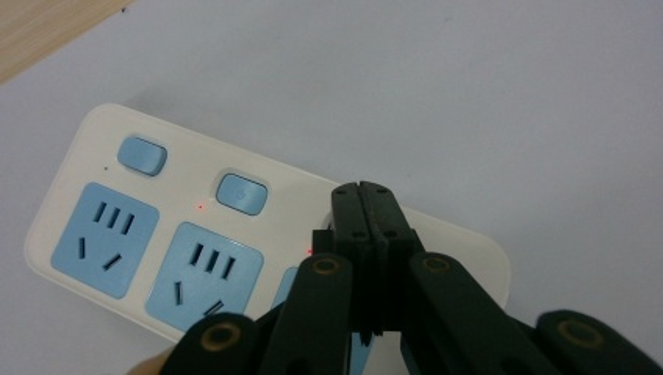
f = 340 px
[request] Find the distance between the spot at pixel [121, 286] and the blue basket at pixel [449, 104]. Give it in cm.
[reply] Blue basket not visible.
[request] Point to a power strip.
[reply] [157, 227]
